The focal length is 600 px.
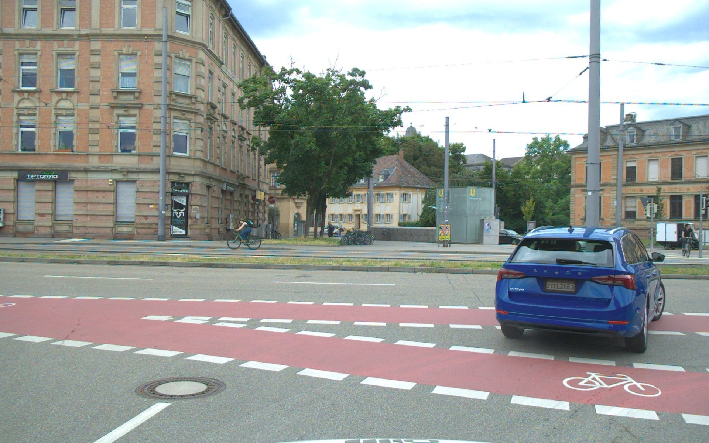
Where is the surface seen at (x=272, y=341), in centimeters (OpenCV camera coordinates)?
(-111, 148, 752)

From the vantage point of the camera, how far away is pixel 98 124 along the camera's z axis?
35380 mm

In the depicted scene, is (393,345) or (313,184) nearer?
(393,345)

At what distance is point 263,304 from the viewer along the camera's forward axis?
1053 centimetres

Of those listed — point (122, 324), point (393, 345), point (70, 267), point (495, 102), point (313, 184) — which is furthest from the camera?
point (313, 184)

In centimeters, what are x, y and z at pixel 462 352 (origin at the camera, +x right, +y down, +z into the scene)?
(121, 151, 702)

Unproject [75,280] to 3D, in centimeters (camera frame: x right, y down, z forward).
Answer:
(-690, 144, 1445)

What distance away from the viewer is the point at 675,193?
68925 millimetres

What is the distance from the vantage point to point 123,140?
37.9 metres

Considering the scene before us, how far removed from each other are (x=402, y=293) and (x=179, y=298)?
4420mm

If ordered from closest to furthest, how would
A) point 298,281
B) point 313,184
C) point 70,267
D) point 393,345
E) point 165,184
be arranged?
1. point 393,345
2. point 298,281
3. point 70,267
4. point 165,184
5. point 313,184

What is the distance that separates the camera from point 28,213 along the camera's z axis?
35.8 m

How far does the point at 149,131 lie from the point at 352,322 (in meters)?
26.8

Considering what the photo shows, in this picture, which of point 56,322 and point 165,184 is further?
point 165,184

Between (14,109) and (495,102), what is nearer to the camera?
(495,102)

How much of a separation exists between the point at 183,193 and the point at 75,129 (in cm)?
721

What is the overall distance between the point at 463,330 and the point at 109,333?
4846mm

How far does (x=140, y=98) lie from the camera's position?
35263mm

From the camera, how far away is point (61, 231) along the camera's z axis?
35351 mm

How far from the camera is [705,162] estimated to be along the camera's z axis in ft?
219

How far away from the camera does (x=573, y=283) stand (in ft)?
22.2

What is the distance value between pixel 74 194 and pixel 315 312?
30722mm

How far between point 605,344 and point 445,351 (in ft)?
7.10
